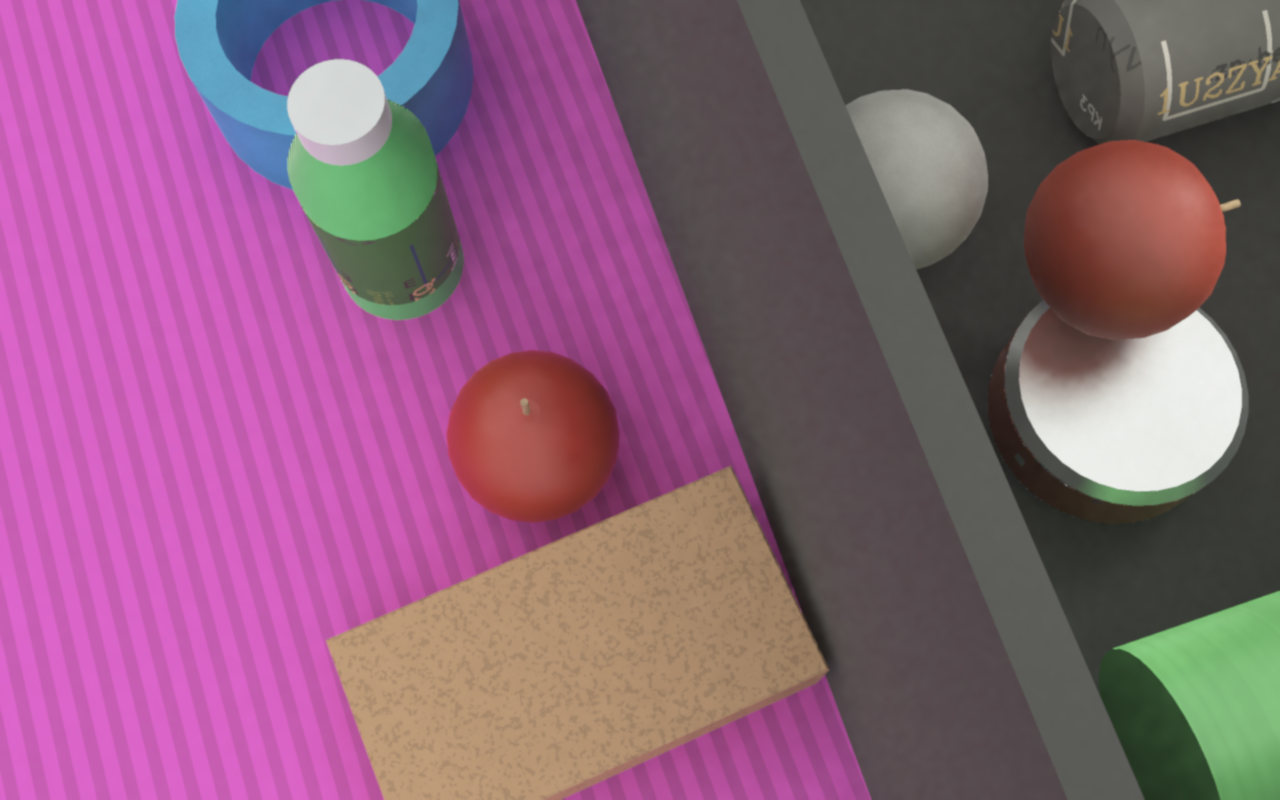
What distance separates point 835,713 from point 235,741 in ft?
0.688

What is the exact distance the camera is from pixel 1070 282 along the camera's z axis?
1.457ft

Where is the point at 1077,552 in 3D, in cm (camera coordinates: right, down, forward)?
(15.8, 5.5, 49.6)

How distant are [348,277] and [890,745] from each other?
0.820ft

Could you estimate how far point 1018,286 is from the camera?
20.83 inches

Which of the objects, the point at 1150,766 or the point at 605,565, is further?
the point at 605,565

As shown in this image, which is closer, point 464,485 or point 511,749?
point 511,749

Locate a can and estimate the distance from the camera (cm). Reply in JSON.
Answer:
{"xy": [1116, 415], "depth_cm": 47.6}

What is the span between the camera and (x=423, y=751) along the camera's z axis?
0.442 m

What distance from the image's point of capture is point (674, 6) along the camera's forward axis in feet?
1.267

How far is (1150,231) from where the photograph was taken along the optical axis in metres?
0.428

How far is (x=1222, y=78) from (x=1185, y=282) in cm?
11.2

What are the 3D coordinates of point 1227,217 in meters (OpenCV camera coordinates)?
(0.230, -0.071, 0.538)

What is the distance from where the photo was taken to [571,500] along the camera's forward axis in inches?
18.46

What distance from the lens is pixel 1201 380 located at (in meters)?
0.480

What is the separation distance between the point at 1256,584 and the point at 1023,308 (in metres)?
0.130

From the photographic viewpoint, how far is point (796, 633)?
45.3 centimetres

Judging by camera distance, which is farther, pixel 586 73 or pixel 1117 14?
pixel 586 73
